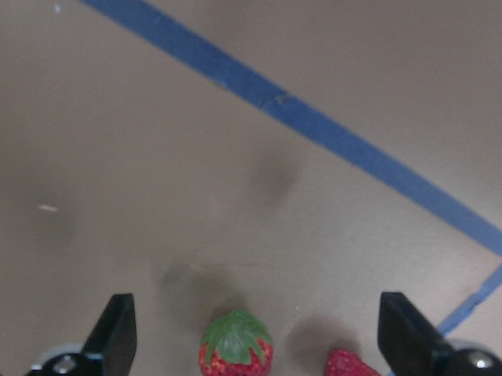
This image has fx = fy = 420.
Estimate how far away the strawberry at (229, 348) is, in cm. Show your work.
Actual size ≈ 2.9 cm
Edge pixels: (204, 333), (268, 371)
Size in pixels = sqrt((268 - 204)^2 + (371 - 333)^2) = 74 px
Depth = focal length * actual size / size in pixels = 420 * 2.9 / 74 = 16.5 cm
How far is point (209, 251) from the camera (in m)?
0.165
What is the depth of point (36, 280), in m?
0.160
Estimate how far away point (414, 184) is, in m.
0.162
